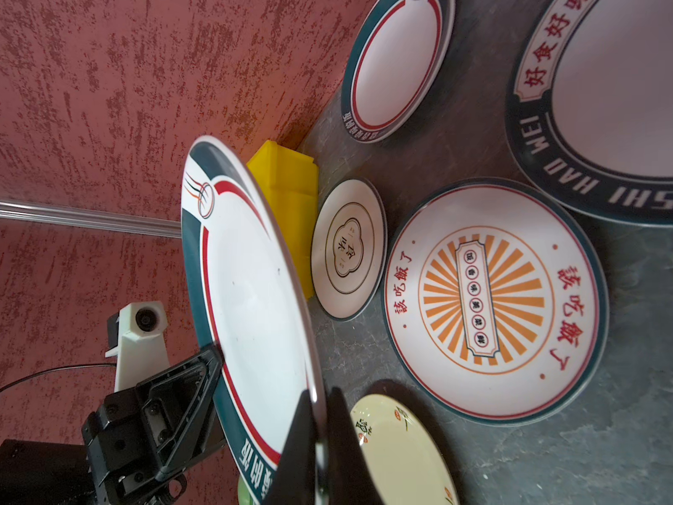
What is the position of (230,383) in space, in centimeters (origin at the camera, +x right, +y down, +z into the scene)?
(-7.4, 8.5, 19.4)

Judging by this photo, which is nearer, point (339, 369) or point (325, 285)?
point (339, 369)

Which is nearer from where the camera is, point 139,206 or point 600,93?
point 600,93

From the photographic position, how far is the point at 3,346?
54.5 centimetres

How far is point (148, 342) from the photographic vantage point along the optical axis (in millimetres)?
252

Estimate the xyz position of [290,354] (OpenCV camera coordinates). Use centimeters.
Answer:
(-2.1, 4.4, 12.9)

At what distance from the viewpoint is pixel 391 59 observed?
35.7 cm

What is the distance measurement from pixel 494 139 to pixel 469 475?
264mm

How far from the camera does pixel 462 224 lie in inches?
10.30

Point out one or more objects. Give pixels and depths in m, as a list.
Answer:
- yellow plastic bin (285, 183): 0.446 m

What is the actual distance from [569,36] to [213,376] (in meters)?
0.34

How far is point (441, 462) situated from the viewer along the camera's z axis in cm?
24.9

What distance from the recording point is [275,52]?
1.394 ft

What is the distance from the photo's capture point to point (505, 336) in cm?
22.6

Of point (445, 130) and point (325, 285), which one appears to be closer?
point (445, 130)

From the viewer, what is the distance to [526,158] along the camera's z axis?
215 millimetres

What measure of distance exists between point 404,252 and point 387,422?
0.17 metres

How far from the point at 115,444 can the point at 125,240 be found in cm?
71.6
